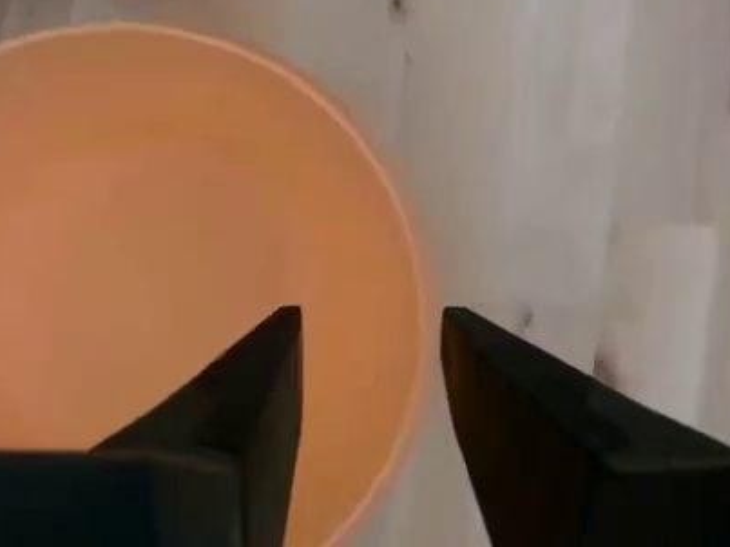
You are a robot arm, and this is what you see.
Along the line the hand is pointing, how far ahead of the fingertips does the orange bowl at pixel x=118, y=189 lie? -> around 118 mm
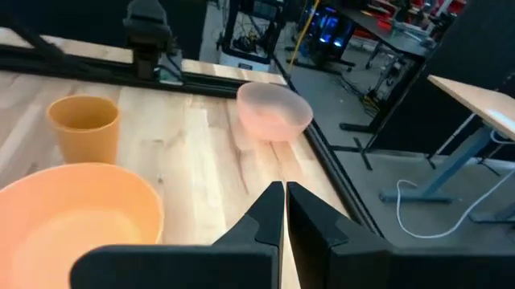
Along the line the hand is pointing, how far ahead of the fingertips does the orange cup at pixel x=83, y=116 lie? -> around 255 mm
